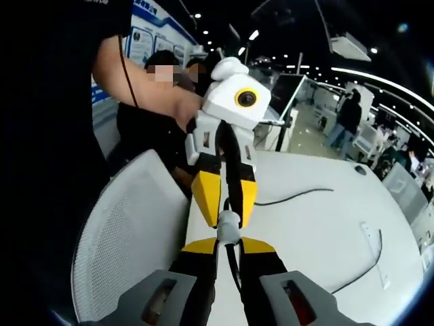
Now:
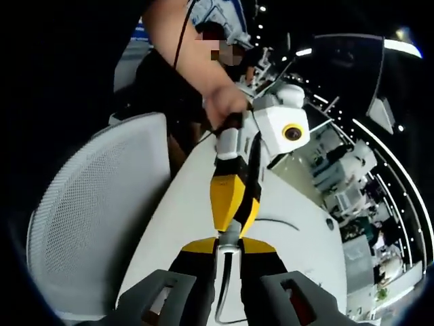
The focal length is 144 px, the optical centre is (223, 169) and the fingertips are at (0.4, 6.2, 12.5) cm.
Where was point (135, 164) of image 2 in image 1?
[149, 202]
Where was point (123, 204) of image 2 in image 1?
[153, 239]
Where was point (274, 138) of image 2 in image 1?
[235, 114]
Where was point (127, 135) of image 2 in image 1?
[129, 181]
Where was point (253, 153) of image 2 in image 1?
[223, 139]
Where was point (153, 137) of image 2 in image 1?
[154, 173]
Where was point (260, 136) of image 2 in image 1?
[226, 122]
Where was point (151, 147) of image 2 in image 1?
[157, 182]
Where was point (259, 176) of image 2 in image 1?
[242, 156]
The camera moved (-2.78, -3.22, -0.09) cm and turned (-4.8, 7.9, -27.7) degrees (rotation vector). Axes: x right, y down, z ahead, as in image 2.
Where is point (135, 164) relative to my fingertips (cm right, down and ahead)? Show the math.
In image 1: (149, 202)
Lens distortion: large, but it mostly cancels out here
Without the rotation = (149, 202) rotated by (4.8, -7.9, 27.7) degrees = (118, 146)
Parallax in y = 146 − 164 = -18 px
Pixels from centre = 146 − 169 = -23 px
Depth = (focal length × move down − pixels from centre × move ahead) ÷ parallax = (144 × (-3.22) − (-23) × (-0.09)) ÷ (-18) = (-463.68 − 2.07) ÷ (-18) = -465.75 ÷ (-18) = 25.9 cm
Right of the camera ≈ -18.3 cm
Down from the camera ≈ -1.0 cm
From the fingertips = (right, down, depth) − fingertips = (-18.3, -1.0, 25.9) − (0.4, 6.2, 12.5) = (-18.7, -7.2, 13.4) cm
Would closing now pinch that exact spot? no
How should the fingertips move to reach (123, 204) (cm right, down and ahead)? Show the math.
In image 1: (153, 239)
Lens distortion: too large to triangulate
Estimated depth ≈ 23.7 cm
Right of the camera ≈ -20.6 cm
Down from the camera ≈ 7.2 cm
From the fingertips = (right, down, depth) − fingertips = (-20.6, 7.2, 23.7) − (0.4, 6.2, 12.5) = (-21.0, 1.0, 11.2) cm
Would closing now pinch that exact spot? no
